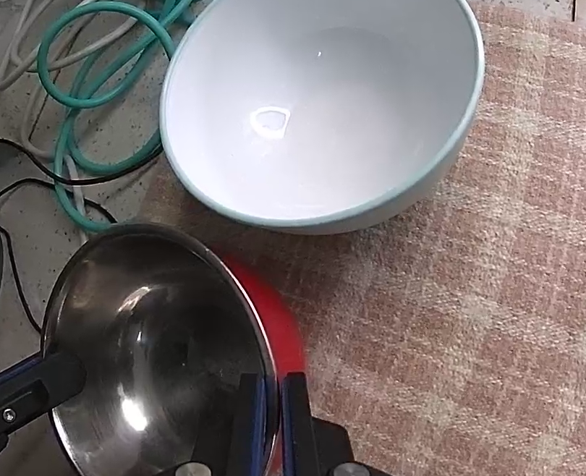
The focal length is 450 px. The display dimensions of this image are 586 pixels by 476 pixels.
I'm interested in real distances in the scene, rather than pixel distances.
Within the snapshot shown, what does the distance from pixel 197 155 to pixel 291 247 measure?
0.060 metres

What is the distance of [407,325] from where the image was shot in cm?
16.2

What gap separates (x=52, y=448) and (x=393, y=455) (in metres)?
0.250

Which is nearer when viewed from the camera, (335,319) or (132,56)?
(335,319)

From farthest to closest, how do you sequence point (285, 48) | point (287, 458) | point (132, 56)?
point (132, 56), point (285, 48), point (287, 458)

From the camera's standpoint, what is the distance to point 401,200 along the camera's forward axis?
0.385ft

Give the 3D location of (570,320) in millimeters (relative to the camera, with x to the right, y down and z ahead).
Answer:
(101, 28, 138)

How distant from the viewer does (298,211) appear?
0.131m

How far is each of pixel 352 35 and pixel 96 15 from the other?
297mm

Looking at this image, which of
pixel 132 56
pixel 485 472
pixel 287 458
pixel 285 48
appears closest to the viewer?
pixel 287 458

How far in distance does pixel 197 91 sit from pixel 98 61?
0.223 metres

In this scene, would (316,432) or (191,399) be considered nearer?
(316,432)

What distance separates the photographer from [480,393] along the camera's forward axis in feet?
0.479

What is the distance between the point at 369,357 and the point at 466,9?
0.127m

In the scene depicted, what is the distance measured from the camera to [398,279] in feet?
0.546

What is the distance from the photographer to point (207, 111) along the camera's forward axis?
15.6cm

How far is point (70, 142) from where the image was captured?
301 millimetres

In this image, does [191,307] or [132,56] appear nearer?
[191,307]

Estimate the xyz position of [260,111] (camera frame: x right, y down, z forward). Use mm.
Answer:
(-12, -48, 164)

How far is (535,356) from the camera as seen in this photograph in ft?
0.463

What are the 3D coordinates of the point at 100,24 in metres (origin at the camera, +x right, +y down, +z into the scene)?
(-0.164, -0.190, 0.333)

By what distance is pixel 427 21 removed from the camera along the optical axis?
0.133 metres
